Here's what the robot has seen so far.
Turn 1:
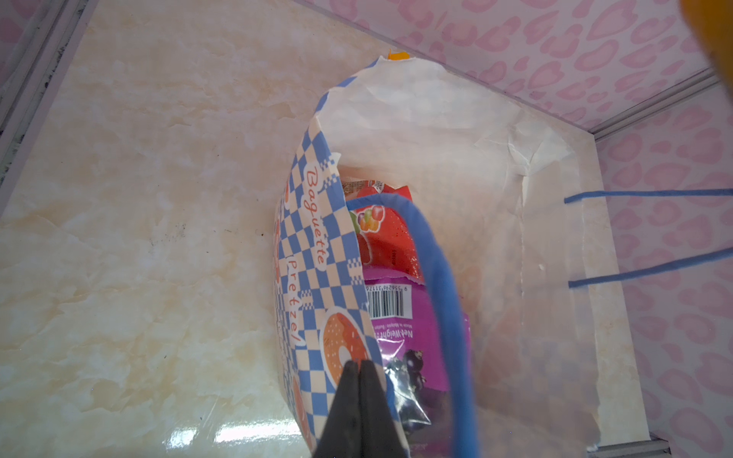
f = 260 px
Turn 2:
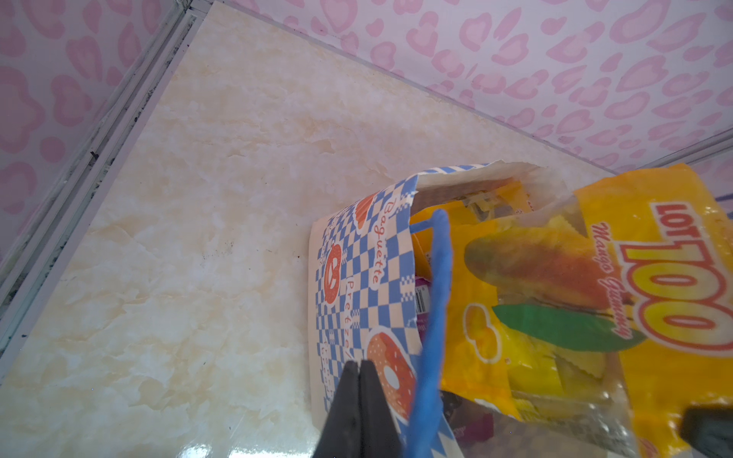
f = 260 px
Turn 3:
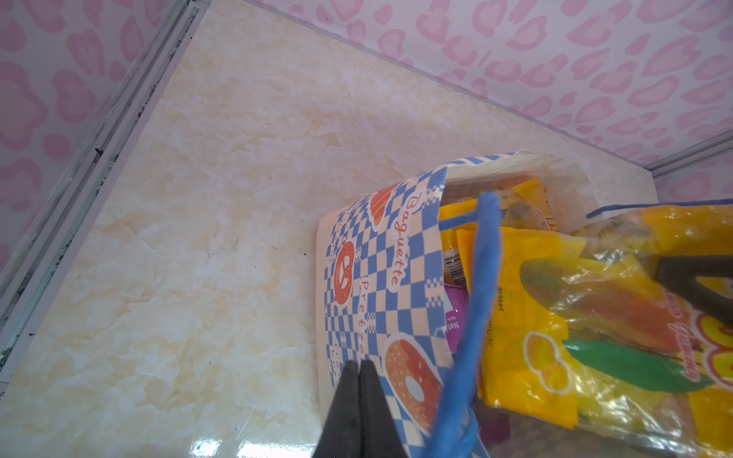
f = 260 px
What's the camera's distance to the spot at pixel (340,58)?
0.510 meters
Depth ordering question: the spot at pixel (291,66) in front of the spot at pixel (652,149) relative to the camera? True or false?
True
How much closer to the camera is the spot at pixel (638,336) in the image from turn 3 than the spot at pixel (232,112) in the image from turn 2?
0.267 meters
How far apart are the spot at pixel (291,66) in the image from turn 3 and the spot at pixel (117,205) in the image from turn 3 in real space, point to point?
0.345 meters
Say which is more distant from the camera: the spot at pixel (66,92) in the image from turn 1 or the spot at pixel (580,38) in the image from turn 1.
The spot at pixel (580,38) in the image from turn 1
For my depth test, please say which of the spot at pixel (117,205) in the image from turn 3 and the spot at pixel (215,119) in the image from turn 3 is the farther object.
The spot at pixel (215,119) in the image from turn 3
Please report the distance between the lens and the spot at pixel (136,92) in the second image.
0.419 meters
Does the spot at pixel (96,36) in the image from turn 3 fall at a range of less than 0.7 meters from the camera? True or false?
True
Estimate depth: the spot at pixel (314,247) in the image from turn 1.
0.126 meters
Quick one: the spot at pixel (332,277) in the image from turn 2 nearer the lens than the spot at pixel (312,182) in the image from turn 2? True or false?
True
